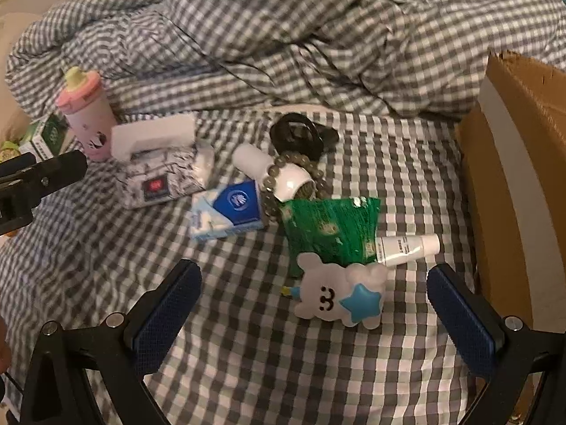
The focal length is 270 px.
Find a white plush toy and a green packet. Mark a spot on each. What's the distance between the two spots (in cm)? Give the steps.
White plush toy: pixel (348, 295), depth ≈ 17.1 cm
Green packet: pixel (336, 229), depth ≈ 21.6 cm
Offset in the image plane ≈ 3.8 cm
Depth offset = 21.6 - 17.1 = 4.5 cm
Distance = √(offset in the image plane² + depth offset²) = √(3.8² + 4.5²) = 5.9 cm
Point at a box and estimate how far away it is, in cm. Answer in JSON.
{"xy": [223, 211], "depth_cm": 24.5}
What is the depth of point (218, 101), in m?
0.394
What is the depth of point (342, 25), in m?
0.305
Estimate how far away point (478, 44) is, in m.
0.260
